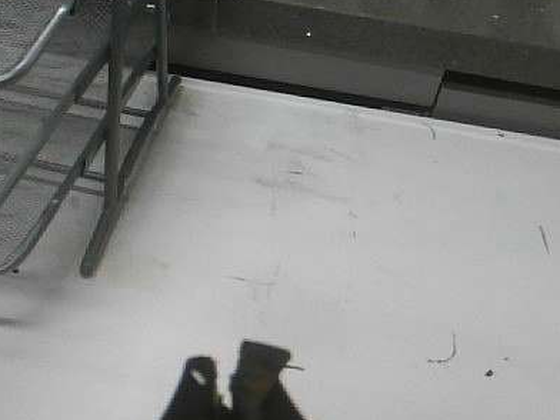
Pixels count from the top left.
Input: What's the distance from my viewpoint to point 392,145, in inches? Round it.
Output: 26 inches from the camera.
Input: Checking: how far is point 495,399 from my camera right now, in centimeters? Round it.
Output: That's 45 centimeters.
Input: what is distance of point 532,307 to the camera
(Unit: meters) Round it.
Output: Its depth is about 0.53 meters.
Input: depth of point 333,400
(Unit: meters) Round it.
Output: Estimated at 0.43 meters.
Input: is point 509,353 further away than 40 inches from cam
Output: no
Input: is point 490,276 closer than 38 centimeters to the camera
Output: no
